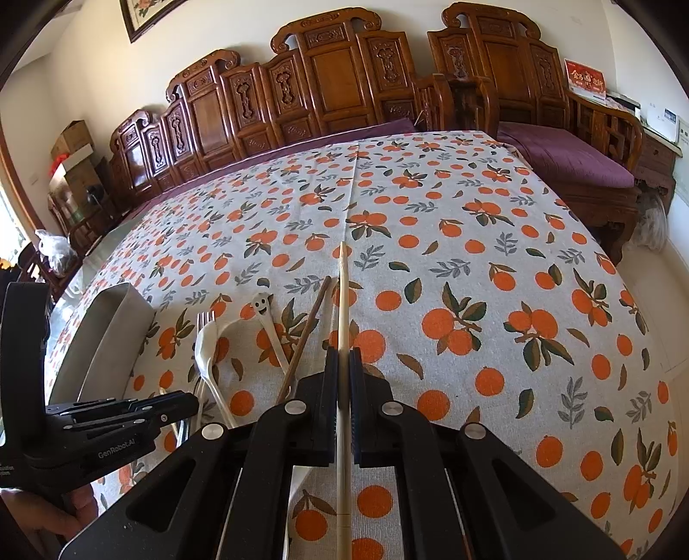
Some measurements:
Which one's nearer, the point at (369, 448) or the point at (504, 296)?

The point at (369, 448).

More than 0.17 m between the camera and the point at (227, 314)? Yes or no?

Yes.

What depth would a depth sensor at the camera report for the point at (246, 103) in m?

Roughly 1.013 m.

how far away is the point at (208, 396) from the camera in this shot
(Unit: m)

Roughly 0.188 m.

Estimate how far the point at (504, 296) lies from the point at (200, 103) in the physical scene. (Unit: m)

Roughly 1.594 m.

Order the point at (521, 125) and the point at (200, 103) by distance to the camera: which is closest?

The point at (521, 125).

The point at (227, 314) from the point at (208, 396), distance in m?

Roughly 0.088 m.

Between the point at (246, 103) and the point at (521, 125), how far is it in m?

Roughly 1.275 m.

